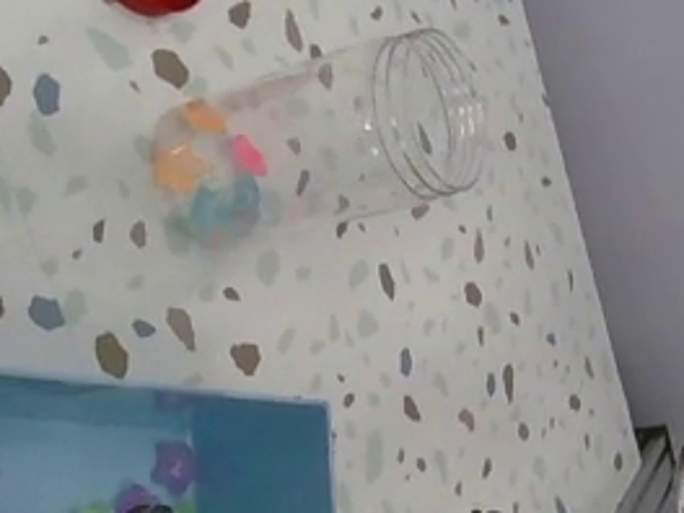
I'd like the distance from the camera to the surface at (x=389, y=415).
53.3 cm
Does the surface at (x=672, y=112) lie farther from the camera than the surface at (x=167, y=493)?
Yes
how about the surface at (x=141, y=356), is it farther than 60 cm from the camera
No
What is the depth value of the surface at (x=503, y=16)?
73.6 cm
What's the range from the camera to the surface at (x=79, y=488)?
35.2 cm
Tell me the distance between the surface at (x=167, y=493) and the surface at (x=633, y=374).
57.9 cm
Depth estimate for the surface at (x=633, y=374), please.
86.6 cm
